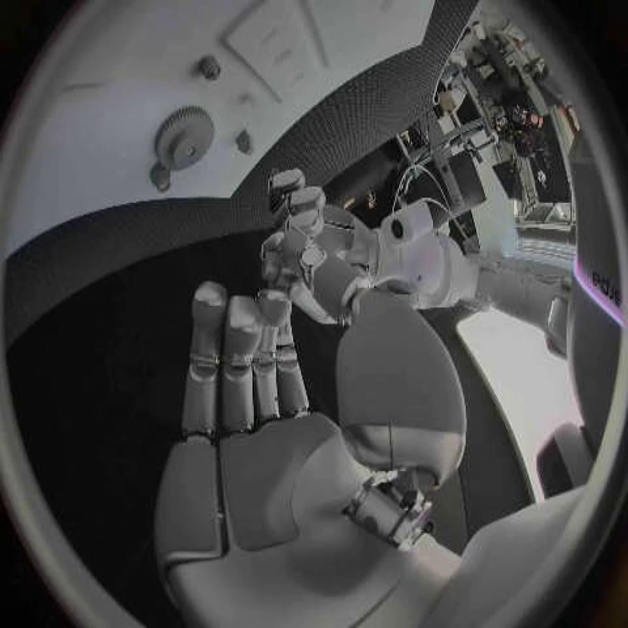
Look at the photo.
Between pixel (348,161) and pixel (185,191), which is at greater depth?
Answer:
pixel (348,161)
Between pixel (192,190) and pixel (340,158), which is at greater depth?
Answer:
pixel (340,158)
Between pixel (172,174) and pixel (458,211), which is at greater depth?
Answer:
pixel (458,211)
